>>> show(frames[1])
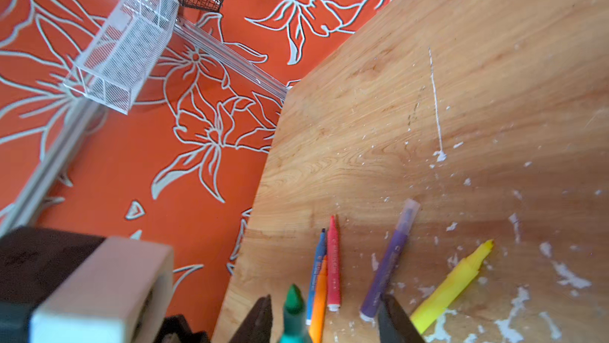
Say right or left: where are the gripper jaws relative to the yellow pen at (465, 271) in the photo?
left
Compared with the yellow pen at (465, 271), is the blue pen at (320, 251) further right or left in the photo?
left
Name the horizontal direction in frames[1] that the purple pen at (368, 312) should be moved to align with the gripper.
left
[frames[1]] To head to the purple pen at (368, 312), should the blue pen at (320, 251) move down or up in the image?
down
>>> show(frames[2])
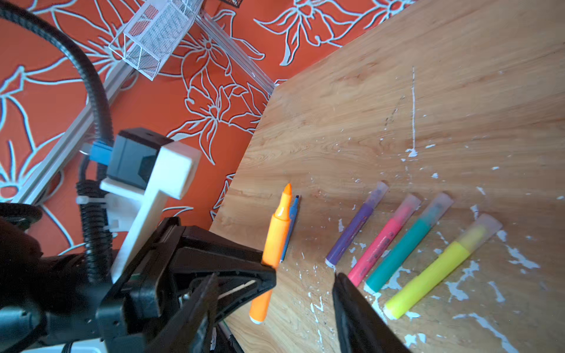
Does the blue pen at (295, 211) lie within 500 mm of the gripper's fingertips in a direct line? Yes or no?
yes
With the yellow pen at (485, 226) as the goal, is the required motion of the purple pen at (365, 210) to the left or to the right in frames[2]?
right
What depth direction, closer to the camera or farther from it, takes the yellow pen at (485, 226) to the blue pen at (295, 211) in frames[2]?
farther
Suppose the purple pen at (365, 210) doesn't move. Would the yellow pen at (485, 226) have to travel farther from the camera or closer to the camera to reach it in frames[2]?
farther
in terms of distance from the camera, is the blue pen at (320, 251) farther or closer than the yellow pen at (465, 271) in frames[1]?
farther
